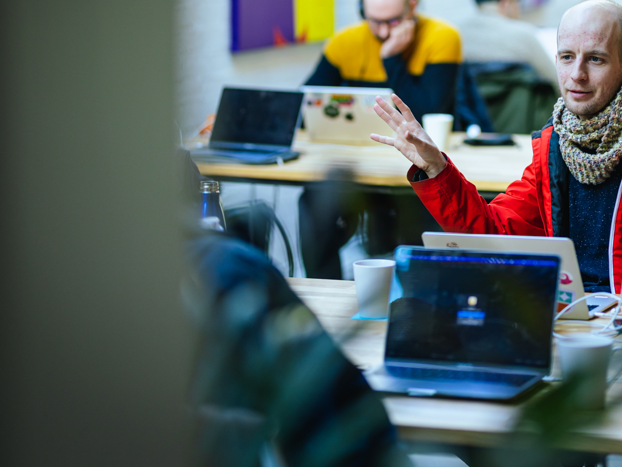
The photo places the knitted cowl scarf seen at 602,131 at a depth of 3.45 metres.
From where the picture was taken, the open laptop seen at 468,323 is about 2.65 metres away.
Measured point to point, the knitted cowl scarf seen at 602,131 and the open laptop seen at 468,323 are 0.92 metres apart.
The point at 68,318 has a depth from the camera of 1.47 metres.
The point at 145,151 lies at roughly 1.48 metres from the camera.
